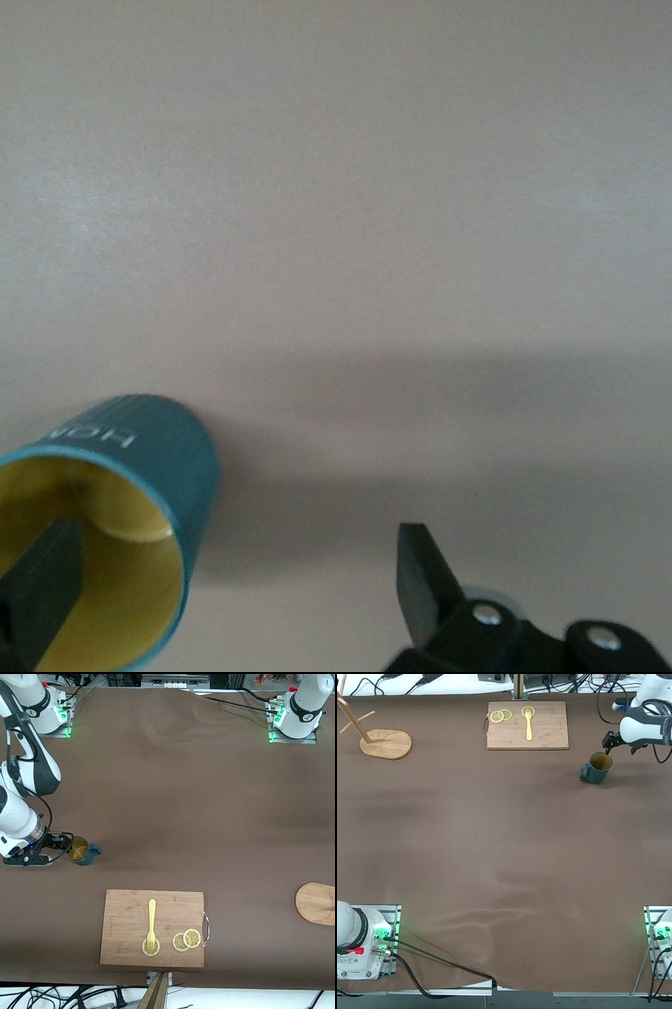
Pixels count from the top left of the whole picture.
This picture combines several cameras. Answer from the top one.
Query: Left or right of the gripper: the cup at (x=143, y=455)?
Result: left
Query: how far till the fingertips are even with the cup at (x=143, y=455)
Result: approx. 0.027 m
